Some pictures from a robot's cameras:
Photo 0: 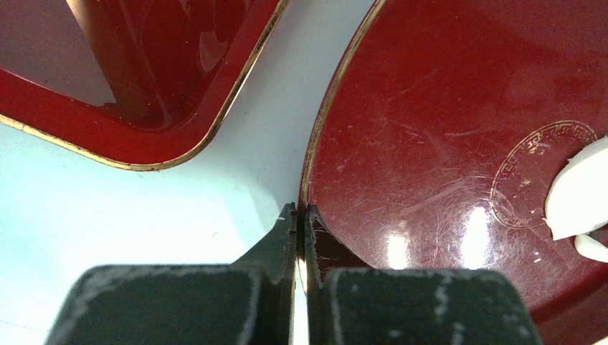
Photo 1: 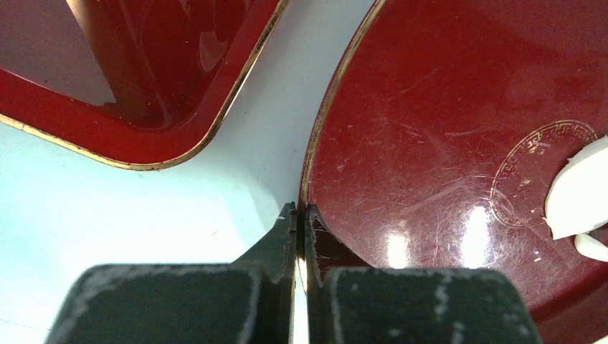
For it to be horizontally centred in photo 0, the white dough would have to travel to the left.
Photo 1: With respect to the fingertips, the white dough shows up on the right side of the frame.
